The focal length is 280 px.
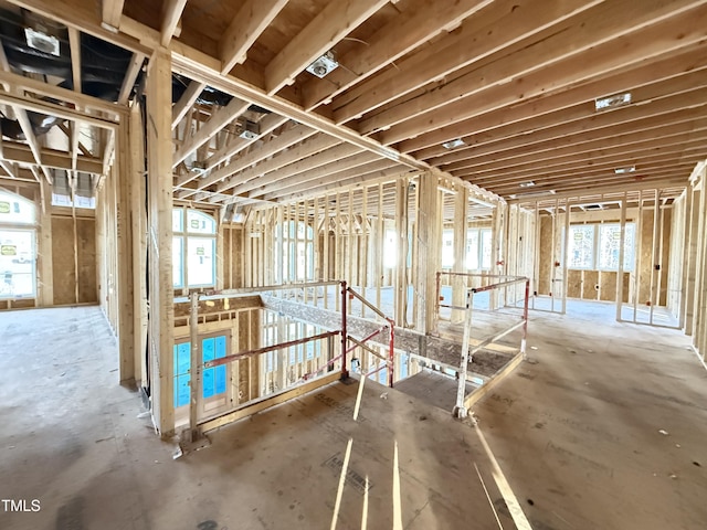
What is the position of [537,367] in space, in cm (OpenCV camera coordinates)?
(240, 134, 368)

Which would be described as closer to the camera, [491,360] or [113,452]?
[113,452]

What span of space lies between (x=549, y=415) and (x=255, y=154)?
4.99 metres

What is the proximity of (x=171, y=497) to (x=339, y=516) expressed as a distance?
0.94 meters

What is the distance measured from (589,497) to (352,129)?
3737mm

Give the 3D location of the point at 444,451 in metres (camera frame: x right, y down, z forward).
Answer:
(0.67, 1.36, 2.05)

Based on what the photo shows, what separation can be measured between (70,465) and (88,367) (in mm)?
1887

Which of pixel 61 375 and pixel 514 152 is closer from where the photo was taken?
pixel 61 375

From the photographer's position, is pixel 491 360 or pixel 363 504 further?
pixel 491 360

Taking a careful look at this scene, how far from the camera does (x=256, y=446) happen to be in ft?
6.60

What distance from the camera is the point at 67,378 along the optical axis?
287 cm

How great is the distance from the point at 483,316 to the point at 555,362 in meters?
2.32

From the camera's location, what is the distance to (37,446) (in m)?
1.89

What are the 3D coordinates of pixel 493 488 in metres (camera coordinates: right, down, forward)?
(0.85, 1.37, 1.72)

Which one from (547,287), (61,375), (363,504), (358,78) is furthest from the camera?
(547,287)

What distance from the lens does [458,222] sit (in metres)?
5.59

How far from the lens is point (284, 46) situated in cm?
237

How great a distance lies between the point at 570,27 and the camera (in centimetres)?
197

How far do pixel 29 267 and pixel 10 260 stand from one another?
0.36 metres

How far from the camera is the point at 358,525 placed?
4.72 feet

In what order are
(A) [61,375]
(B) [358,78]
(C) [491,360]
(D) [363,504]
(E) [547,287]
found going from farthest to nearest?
(E) [547,287], (C) [491,360], (A) [61,375], (B) [358,78], (D) [363,504]

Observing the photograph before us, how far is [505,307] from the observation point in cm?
714

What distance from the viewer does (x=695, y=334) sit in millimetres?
4355
